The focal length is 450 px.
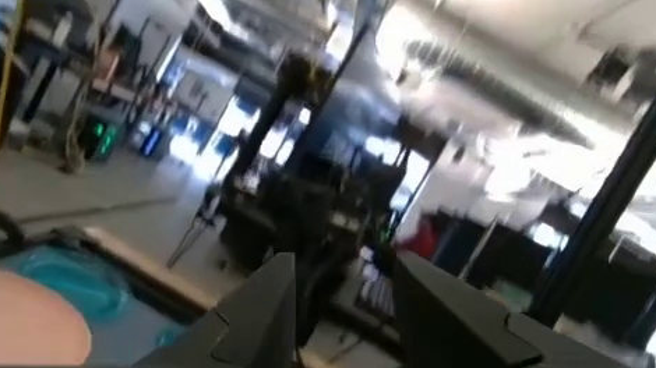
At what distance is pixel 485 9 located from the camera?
403.2 cm

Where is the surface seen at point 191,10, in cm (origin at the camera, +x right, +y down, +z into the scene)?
(-156.0, -198.3, 512.7)

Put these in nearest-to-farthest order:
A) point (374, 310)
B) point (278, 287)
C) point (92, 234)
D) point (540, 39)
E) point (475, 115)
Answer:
point (278, 287) < point (92, 234) < point (374, 310) < point (540, 39) < point (475, 115)

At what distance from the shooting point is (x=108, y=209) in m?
3.71

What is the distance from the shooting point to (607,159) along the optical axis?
178.41 inches

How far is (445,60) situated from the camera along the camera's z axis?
14.516ft

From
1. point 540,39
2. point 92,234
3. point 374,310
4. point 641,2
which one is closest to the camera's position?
point 92,234

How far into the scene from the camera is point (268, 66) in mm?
5317

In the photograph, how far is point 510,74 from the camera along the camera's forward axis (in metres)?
4.36

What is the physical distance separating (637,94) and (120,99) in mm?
4941

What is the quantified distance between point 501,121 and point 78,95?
14.169ft

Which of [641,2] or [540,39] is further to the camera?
[540,39]

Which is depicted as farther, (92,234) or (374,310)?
(374,310)

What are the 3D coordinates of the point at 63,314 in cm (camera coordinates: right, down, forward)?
(-31.3, 15.4, 50.8)

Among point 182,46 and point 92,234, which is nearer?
point 92,234

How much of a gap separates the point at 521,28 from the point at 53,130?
14.822 ft

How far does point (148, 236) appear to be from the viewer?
144.91 inches

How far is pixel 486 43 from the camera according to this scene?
4.37 meters

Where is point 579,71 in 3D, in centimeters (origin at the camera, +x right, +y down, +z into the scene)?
(226.4, -101.0, 423.7)

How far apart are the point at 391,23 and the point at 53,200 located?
3368 millimetres

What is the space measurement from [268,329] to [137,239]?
373.9 centimetres

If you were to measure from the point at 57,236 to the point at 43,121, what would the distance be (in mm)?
4552

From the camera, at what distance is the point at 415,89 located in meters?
4.86
